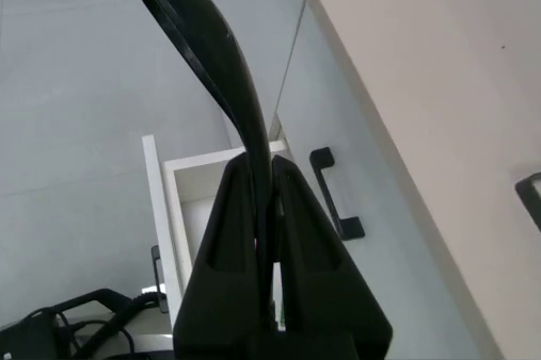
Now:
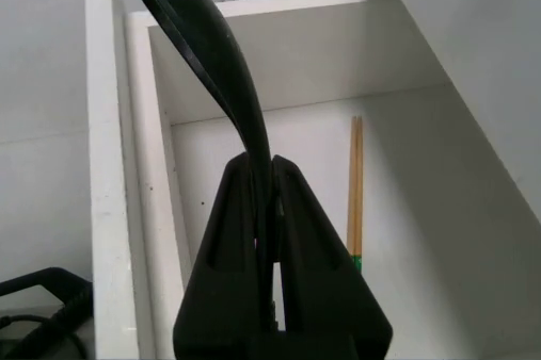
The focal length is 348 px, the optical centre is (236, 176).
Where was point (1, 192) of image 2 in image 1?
[44, 227]
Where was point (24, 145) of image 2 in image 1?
[58, 189]
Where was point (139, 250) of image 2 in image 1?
[180, 292]
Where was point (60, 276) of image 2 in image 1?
[109, 294]
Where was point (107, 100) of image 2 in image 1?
[162, 225]
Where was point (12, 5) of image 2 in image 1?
[37, 68]
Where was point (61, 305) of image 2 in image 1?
[112, 312]
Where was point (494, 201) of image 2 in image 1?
hidden
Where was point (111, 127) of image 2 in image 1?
[166, 239]
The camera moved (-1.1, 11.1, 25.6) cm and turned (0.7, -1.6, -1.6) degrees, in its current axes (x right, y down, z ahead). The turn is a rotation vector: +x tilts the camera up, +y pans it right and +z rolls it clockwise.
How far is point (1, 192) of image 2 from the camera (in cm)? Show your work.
In image 1: (44, 227)
Lens distortion: small
Corrected for the turn = (44, 227) rotated by (-0.7, 1.6, 1.6) degrees = (55, 225)
Shift in x = 55 - 1 = 54 px
Pixels from centre = 55 - 236 = -181 px
Depth = (focal length · move right - pixels from centre · move ahead) / shift = (348 · (-1.1) - (-181) · 25.6) / 54 = (-382.8 - (-4633.6)) / 54 = 4250.8 / 54 = 78.7 cm
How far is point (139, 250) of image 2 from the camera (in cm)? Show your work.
In image 1: (180, 292)
Lens distortion: small
Corrected for the turn = (180, 292) rotated by (-0.7, 1.6, 1.6) degrees = (186, 295)
Shift in x = 186 - 139 = 47 px
Pixels from centre = 186 - 236 = -50 px
Depth = (focal length · move right - pixels from centre · move ahead) / shift = (348 · (-1.1) - (-50) · 25.6) / 47 = (-382.8 - (-1280)) / 47 = 897.2 / 47 = 19.1 cm
